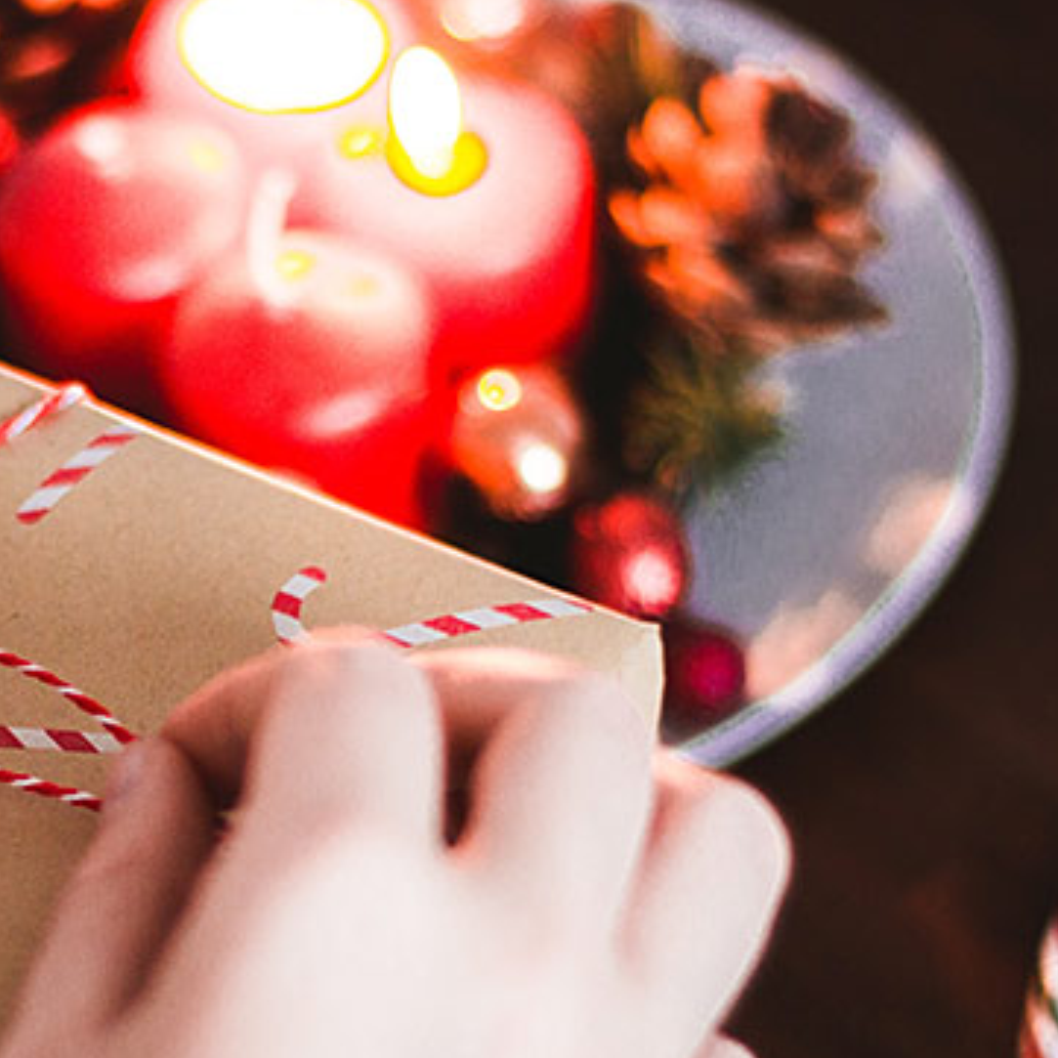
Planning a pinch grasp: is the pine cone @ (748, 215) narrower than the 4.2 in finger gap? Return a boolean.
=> True
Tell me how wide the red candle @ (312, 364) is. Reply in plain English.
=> I'd estimate 1.9 in.
